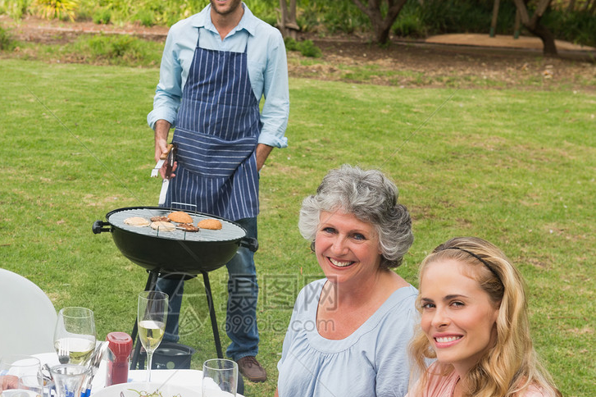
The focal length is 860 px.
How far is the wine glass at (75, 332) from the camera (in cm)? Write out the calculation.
Edges: (75, 306), (75, 364)
Physical span ≈ 16.1 cm
Apparent span = 364 − 306 = 58 px
Depth = focal length × physical span ÷ apparent span = 860 × 16.1 ÷ 58 = 238.7 cm
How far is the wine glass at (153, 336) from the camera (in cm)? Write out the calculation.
Edges: (150, 290), (150, 381)
Physical span ≈ 27.0 cm
Apparent span = 381 − 290 = 91 px
Depth = focal length × physical span ÷ apparent span = 860 × 27.0 ÷ 91 = 255.2 cm
